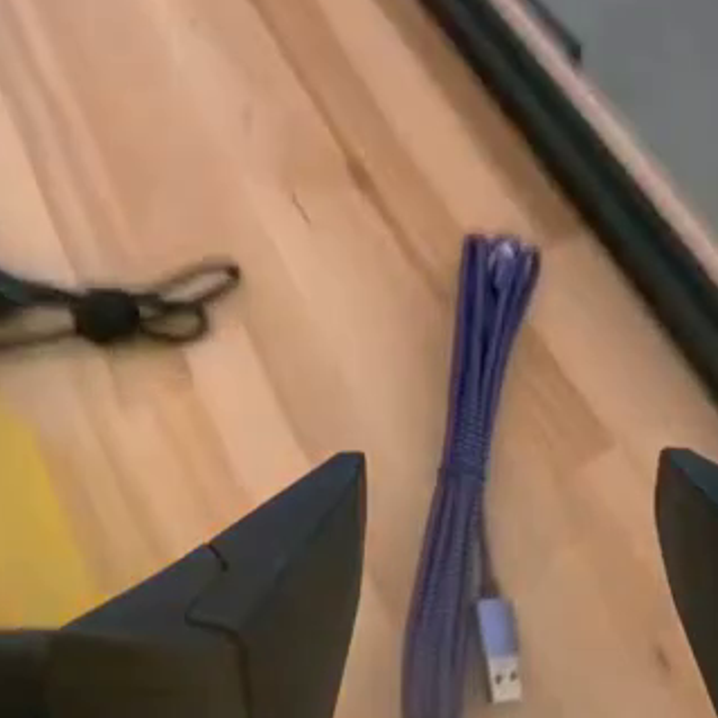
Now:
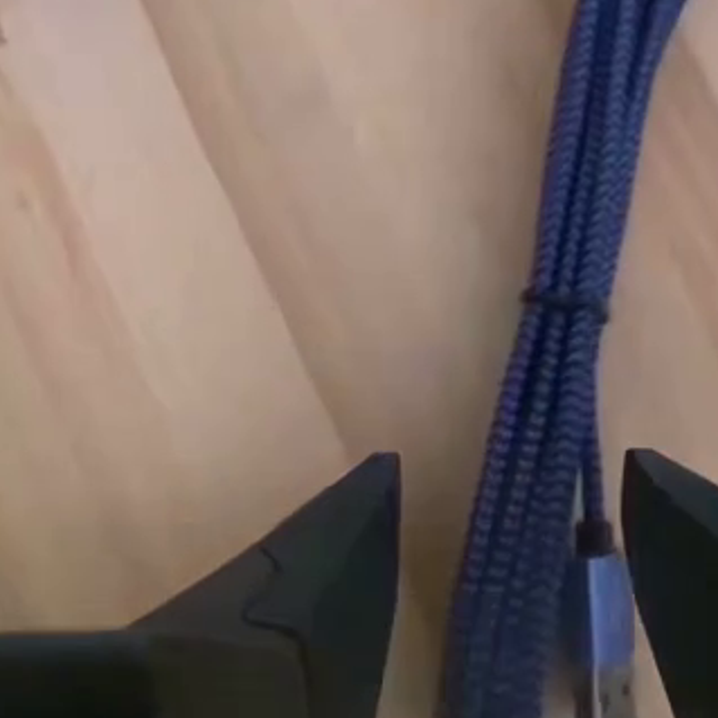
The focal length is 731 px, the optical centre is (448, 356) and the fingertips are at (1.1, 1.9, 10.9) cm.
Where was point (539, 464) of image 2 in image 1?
[451, 556]
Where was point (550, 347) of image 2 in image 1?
[453, 495]
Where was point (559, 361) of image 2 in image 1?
[458, 502]
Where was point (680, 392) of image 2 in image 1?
[538, 514]
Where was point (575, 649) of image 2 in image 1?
[478, 649]
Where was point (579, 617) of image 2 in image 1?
[477, 632]
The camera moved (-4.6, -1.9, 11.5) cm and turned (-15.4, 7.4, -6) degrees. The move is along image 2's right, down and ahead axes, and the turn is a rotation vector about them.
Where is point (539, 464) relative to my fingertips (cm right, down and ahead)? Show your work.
Match in image 1: (451, 556)
Lens distortion: small
Without the rotation = (451, 556) rotated by (15.4, -7.4, 6) degrees = (347, 350)
Shift in x = 347 − 539 = -192 px
Pixels from centre = 347 − 448 = -101 px
Depth = (focal length × move right − pixels from centre × move ahead) ÷ shift = (731 × (-4.6) − (-101) × 11.5) ÷ (-192) = (-3362.6 − (-1161.5)) ÷ (-192) = -2201.1 ÷ (-192) = 11.5 cm
Right of the camera = (x − centre x) × depth ÷ focal length = (539 − 448) × 11.5 ÷ 731 = 1.4 cm
Down from the camera = (y − centre y) × depth ÷ focal length = (464 − 356) × 11.5 ÷ 731 = 1.7 cm
From the fingertips = (right, down, depth) − fingertips = (1.4, 1.7, 11.5) − (1.1, 1.9, 10.9) = (0.3, -0.2, 0.6) cm
If I closed now, would that point be between the fingertips? maybe
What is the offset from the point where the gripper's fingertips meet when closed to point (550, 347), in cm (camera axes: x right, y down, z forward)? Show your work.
Match in image 1: (453, 495)
Lens distortion: small
Without the rotation = (453, 495) rotated by (15.4, -7.4, 6) degrees = (354, 292)
Shift in x = 354 − 550 = -196 px
Pixels from centre = 354 − 448 = -94 px
Depth = (focal length × move right − pixels from centre × move ahead) ÷ shift = (731 × (-4.6) − (-94) × 11.5) ÷ (-196) = (-3362.6 − (-1081)) ÷ (-196) = -2281.6 ÷ (-196) = 11.6 cm
Right of the camera = (x − centre x) × depth ÷ focal length = (550 − 448) × 11.6 ÷ 731 = 1.6 cm
Down from the camera = (y − centre y) × depth ÷ focal length = (347 − 356) × 11.6 ÷ 731 = -0.1 cm
From the fingertips = (right, down, depth) − fingertips = (1.6, -0.1, 11.6) − (1.1, 1.9, 10.9) = (0.5, -2.0, 0.7) cm
If I closed now, would that point be between the fingertips? maybe
